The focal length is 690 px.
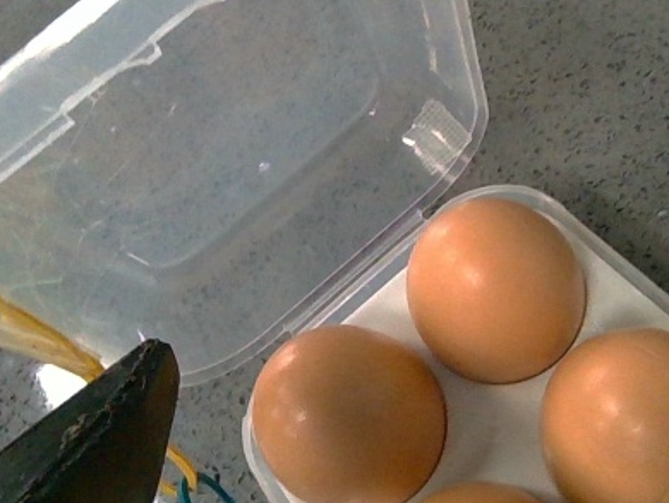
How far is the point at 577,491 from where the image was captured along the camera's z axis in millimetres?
136

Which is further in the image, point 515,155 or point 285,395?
point 515,155

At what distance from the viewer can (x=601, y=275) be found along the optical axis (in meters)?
0.16

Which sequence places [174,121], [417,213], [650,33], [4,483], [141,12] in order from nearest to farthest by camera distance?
[4,483] < [141,12] < [174,121] < [417,213] < [650,33]

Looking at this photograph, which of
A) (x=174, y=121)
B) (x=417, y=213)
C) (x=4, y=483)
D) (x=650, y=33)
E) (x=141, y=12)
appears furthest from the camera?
(x=650, y=33)

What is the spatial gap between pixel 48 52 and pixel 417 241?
0.303 feet

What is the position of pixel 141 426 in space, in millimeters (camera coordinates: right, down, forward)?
(-25, 23, 93)

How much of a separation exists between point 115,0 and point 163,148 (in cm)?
5.5

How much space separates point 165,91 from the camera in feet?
0.46

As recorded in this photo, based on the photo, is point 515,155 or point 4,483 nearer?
point 4,483

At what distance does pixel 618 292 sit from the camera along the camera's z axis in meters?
0.16

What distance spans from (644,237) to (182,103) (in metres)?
0.14

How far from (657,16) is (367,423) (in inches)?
6.88

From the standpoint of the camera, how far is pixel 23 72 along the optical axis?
3.93 inches

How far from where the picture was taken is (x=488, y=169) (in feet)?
0.74

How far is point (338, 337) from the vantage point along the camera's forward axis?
160 mm

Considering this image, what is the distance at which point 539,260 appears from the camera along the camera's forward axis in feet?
0.49

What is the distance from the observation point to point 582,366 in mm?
133

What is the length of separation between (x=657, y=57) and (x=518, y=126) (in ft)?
0.17

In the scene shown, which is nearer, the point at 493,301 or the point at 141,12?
the point at 141,12

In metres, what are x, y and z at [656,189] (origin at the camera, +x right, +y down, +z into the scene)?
(0.097, -0.019, 0.199)

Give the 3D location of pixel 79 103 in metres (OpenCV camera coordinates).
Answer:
(-0.036, -0.021, 0.097)
